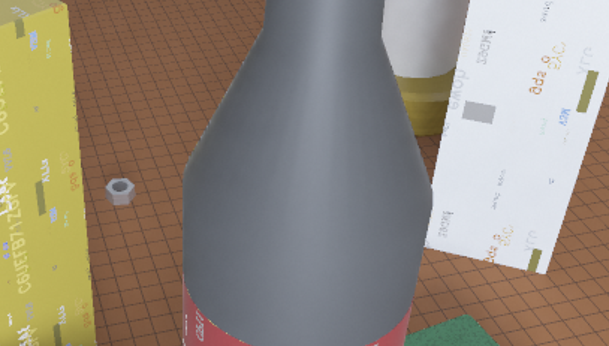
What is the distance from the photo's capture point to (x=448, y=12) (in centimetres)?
60.8

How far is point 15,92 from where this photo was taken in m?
0.32

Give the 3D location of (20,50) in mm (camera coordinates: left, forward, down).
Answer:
(102, 315, -44)

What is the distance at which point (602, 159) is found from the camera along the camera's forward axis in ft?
2.08

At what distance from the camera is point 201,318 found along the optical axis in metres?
0.28

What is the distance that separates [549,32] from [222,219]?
10.02 inches

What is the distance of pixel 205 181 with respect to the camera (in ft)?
0.85

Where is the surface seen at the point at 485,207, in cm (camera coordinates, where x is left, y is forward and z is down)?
(-9.9, 51.8, 1.9)

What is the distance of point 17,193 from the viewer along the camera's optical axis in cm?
34.6

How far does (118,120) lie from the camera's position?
627 mm

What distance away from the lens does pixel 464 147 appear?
0.50 m

